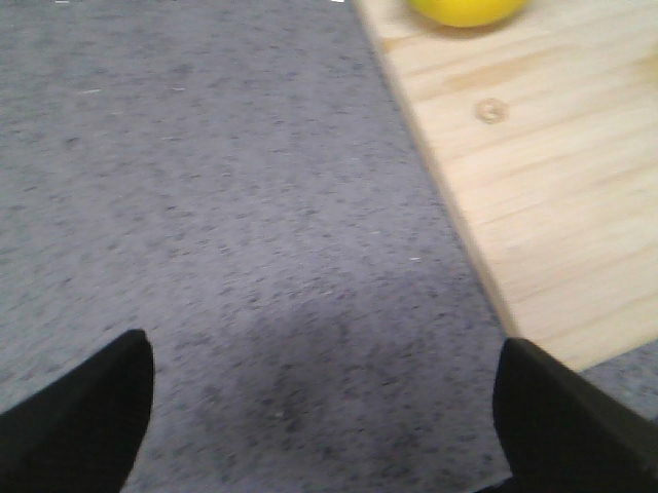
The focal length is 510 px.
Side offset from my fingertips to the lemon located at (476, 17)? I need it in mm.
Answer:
Looks like 82 mm right.
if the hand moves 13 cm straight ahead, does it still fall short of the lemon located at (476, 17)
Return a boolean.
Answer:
true
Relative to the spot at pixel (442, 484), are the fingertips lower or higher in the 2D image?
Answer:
In the 2D image, the fingertips appear higher than the spot at pixel (442, 484).
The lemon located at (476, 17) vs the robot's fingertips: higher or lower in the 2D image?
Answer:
The lemon located at (476, 17) is higher in the 2D image.
